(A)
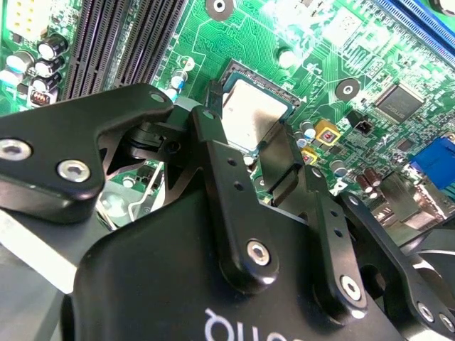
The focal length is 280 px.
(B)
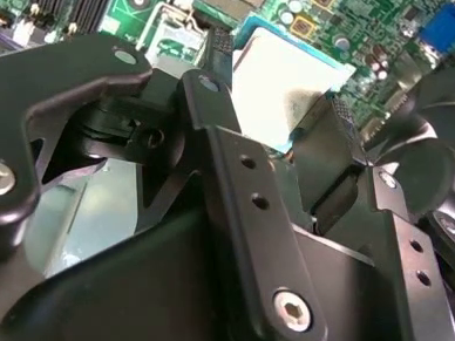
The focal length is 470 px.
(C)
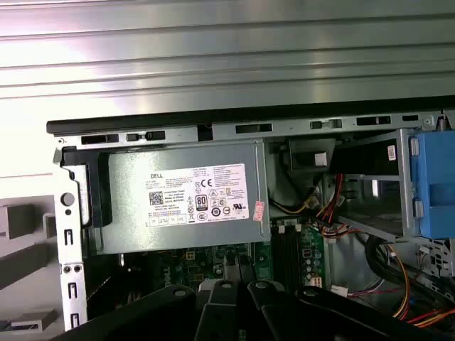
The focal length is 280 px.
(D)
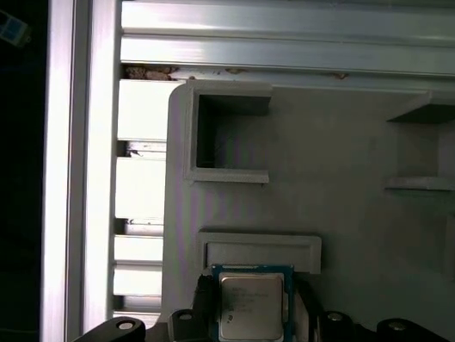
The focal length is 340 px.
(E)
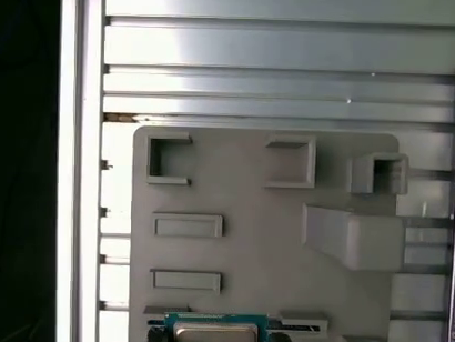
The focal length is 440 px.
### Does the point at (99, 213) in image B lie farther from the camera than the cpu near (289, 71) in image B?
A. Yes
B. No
A.

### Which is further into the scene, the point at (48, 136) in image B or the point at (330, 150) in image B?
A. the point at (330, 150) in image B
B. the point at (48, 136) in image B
A.

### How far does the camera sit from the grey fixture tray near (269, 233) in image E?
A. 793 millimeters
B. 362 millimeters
B.

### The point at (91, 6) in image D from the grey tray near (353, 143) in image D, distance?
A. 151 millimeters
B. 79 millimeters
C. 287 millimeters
A.

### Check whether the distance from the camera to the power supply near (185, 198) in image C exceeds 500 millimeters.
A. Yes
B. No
B.

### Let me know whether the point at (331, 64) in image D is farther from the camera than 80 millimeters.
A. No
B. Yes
B.

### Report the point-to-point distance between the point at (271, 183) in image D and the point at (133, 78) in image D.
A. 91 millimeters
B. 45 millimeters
A.

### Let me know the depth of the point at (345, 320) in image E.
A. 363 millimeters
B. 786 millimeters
A.

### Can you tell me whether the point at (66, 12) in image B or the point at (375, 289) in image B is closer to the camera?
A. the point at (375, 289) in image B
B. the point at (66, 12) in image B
A.

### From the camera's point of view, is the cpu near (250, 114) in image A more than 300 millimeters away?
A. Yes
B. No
B.

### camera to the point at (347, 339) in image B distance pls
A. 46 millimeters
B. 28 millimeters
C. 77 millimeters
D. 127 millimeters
C.

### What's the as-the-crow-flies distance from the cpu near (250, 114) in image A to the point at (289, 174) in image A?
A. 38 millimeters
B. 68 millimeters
A.

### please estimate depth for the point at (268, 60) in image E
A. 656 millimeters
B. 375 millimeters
B.

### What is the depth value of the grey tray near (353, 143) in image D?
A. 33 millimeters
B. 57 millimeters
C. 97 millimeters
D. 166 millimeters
D.

